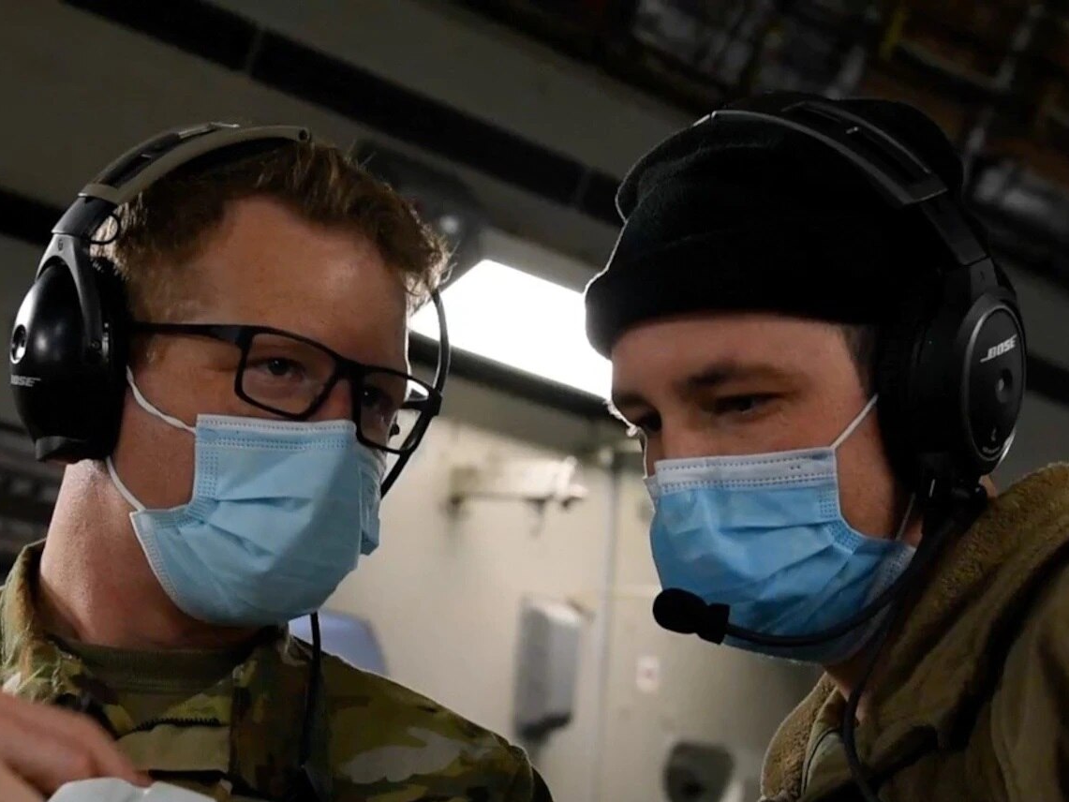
> Please tell me the depth of the blue surgical mask at (259, 516) as seen from the camera. (in meters)
1.050
> What's the camera's distance to the black headset at (942, 320), in meters?
0.943
